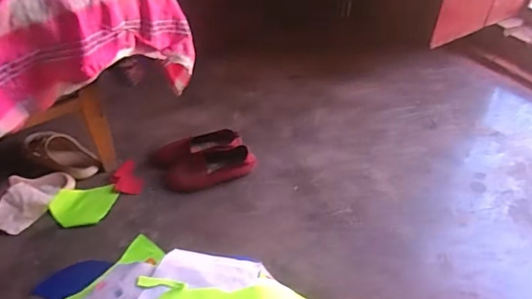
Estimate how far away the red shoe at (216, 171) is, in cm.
124.7
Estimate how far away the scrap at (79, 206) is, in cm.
118.3
